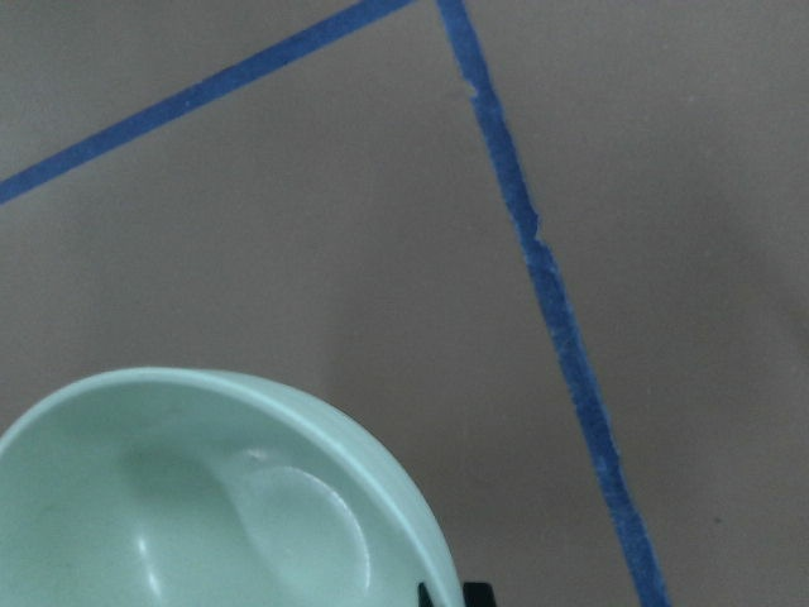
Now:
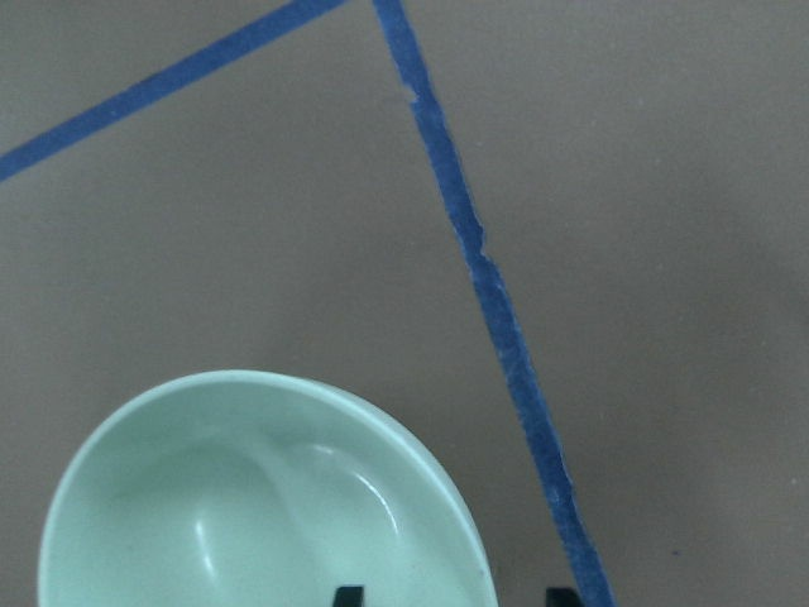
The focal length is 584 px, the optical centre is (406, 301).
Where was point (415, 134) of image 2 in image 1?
[475, 127]
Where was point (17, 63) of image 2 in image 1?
[95, 56]
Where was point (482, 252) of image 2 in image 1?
[536, 237]
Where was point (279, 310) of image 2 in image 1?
[343, 290]
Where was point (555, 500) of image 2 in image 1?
[602, 469]
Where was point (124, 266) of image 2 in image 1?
[195, 247]
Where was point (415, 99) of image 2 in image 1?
[475, 94]
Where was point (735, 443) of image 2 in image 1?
[774, 418]
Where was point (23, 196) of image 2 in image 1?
[99, 181]
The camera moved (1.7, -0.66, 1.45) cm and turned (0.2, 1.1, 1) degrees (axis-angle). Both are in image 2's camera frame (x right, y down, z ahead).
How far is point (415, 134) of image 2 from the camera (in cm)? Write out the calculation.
Same point in image 1: (475, 127)
Lens distortion: small
Corrected for the turn = (475, 127) rotated by (-0.2, -1.1, -1) degrees = (461, 128)
Disparity in x = 461 − 415 = 46 px
Pixels from centre = 461 − 406 = 55 px
Depth = (focal length × move right − pixels from centre × move ahead) / disparity = (584 × 1.7 − 55 × 1.45) / 46 = (992.8 − 79.75) / 46 = 913.05 / 46 = 19.8 cm
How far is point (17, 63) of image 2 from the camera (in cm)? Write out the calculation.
Same point in image 1: (95, 56)
Lens distortion: small
Corrected for the turn = (95, 56) rotated by (-0.2, -1.1, -1) degrees = (77, 61)
Disparity in x = 77 − 17 = 60 px
Pixels from centre = 77 − 406 = -329 px
Depth = (focal length × move right − pixels from centre × move ahead) / disparity = (584 × 1.7 − (-329) × 1.45) / 60 = (992.8 − (-477.05)) / 60 = 1469.85 / 60 = 24.5 cm
